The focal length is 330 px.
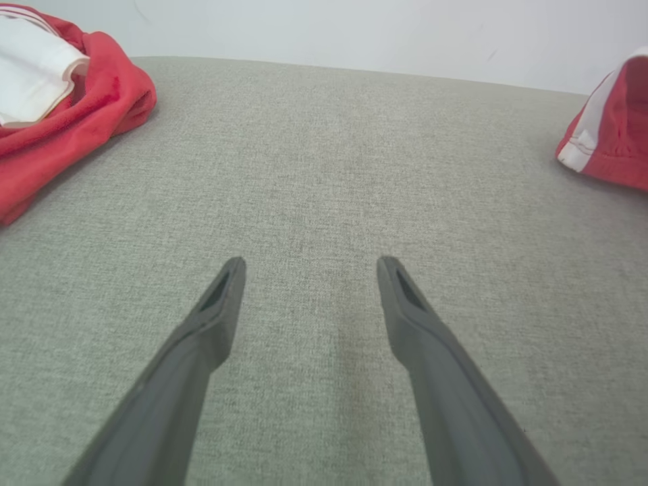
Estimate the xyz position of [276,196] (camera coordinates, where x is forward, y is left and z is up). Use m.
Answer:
(0.204, 0.029, 0.029)

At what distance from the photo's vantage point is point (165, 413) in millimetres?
60

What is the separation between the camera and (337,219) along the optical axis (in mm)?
194

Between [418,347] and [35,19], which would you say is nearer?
[418,347]

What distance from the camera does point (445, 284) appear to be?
172 mm

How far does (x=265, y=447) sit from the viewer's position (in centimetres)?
12.4

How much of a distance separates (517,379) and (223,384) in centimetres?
13.0

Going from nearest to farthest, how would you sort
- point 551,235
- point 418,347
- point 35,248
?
point 418,347
point 35,248
point 551,235

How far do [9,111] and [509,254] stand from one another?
1.113 ft

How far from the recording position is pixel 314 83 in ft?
1.11

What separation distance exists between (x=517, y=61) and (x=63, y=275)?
720 mm

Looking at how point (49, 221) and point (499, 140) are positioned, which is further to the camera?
point (499, 140)

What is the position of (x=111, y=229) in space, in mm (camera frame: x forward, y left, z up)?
(179, 120, 8)

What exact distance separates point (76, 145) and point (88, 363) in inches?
5.85

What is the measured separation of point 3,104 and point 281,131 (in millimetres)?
198

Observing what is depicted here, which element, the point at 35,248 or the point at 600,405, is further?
the point at 35,248

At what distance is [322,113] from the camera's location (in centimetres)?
28.4

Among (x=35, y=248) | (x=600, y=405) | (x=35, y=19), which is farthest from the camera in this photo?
(x=35, y=19)

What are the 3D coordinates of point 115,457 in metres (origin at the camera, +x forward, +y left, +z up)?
(0.051, 0.036, -0.037)

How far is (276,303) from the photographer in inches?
6.22

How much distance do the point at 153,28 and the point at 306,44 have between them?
27.1cm

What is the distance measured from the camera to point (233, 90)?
0.31 m

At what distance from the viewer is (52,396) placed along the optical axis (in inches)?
4.95
